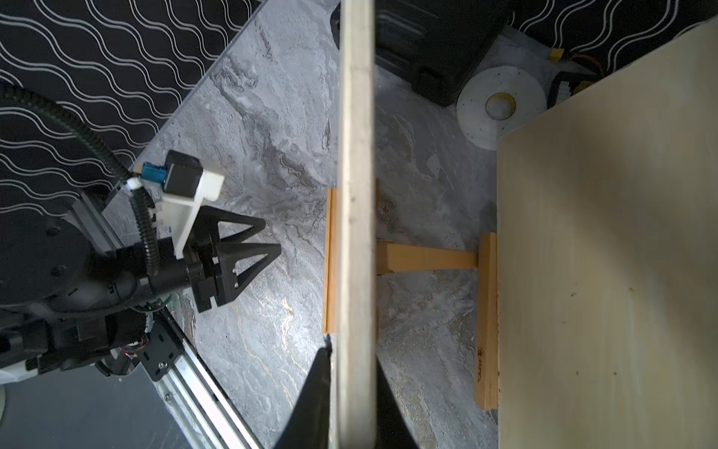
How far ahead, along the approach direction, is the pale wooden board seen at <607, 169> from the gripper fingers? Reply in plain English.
Along the gripper's pointing direction, the pale wooden board seen at <607, 169> lies ahead of the fingertips by 0.142 m.
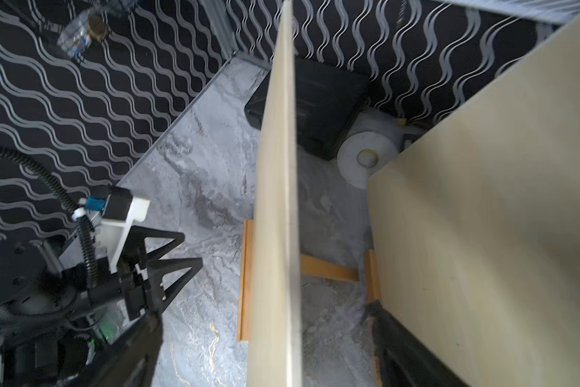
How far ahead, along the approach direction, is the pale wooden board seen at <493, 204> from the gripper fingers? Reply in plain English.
Along the gripper's pointing direction, the pale wooden board seen at <493, 204> lies ahead of the fingertips by 0.134 m.
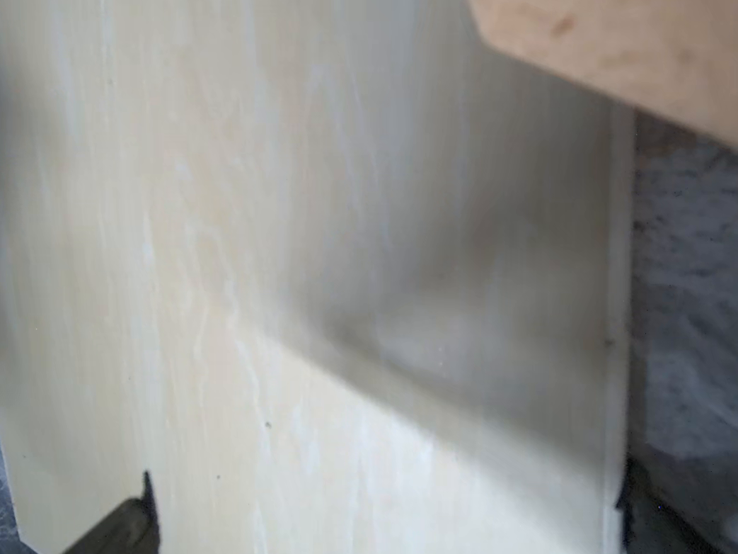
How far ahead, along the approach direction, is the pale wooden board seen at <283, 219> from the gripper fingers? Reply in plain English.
Along the gripper's pointing direction, the pale wooden board seen at <283, 219> lies ahead of the fingertips by 0.051 m.
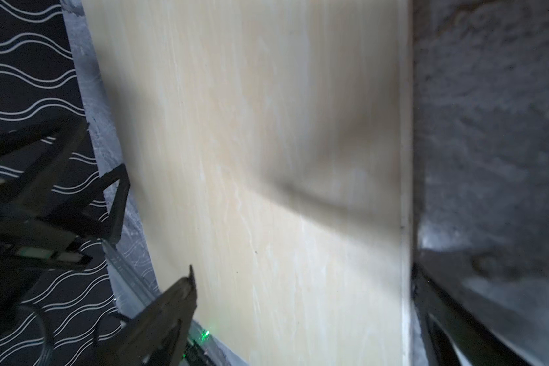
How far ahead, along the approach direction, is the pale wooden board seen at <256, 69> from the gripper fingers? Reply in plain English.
Along the gripper's pointing direction, the pale wooden board seen at <256, 69> lies ahead of the fingertips by 0.056 m.
